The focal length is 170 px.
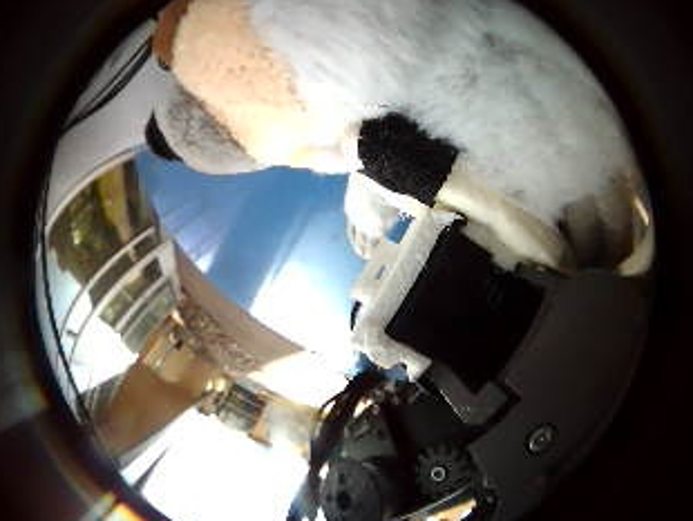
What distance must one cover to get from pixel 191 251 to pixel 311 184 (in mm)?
196

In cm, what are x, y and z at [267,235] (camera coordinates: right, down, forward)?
(-5.3, -1.6, 10.7)

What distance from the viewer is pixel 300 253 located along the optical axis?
0.350ft

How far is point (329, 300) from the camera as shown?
0.415ft

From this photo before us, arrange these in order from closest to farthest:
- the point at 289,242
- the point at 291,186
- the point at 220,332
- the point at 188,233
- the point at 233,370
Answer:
1. the point at 291,186
2. the point at 289,242
3. the point at 188,233
4. the point at 220,332
5. the point at 233,370

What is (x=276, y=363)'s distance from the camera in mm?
2885

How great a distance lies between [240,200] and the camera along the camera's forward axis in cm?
9.6

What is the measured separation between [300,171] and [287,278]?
0.263 feet

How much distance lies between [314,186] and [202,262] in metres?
0.186

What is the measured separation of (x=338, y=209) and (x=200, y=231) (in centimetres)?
14.7

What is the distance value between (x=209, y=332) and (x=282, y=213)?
5461 millimetres

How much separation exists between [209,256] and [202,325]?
17.369 ft

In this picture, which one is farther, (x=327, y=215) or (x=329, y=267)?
(x=329, y=267)

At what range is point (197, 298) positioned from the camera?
2.558 meters

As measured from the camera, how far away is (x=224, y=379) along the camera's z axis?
4406mm

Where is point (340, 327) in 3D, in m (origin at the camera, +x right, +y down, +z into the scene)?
(-0.005, 0.060, 0.146)

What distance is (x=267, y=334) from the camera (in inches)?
83.79

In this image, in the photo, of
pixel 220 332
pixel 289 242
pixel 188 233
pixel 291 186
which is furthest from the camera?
pixel 220 332

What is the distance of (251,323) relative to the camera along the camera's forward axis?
6.884ft

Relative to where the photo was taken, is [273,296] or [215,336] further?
[215,336]

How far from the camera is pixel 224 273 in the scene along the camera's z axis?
160mm

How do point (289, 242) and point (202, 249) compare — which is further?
point (202, 249)

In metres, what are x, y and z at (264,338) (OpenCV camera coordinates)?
(-1.228, 1.191, 2.293)
